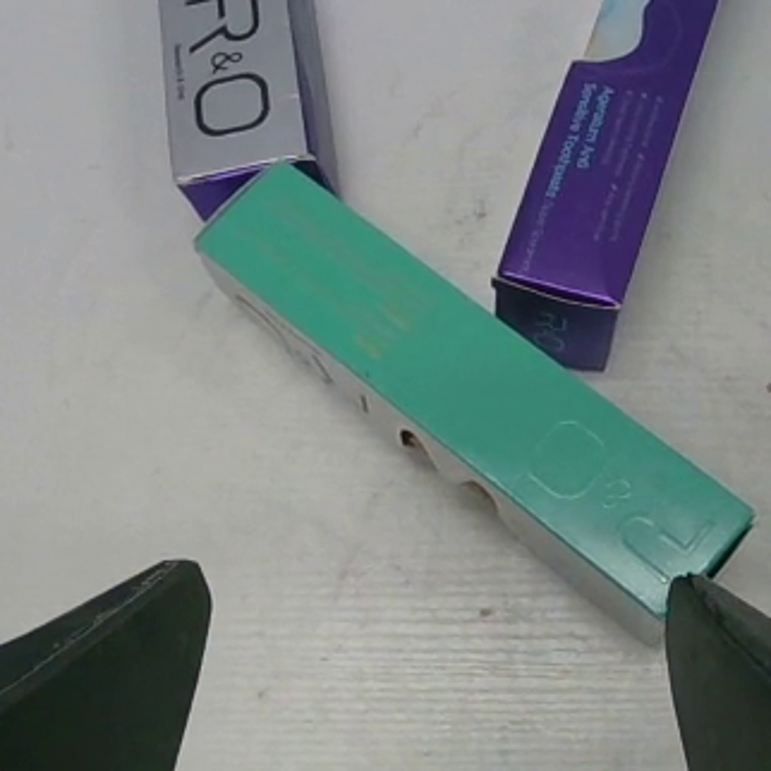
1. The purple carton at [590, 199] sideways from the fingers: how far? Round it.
4 centimetres to the right.
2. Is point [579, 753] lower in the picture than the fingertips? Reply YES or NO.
YES.
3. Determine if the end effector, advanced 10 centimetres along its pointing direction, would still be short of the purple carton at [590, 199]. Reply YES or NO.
YES.
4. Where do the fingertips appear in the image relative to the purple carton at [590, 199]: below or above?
Below.
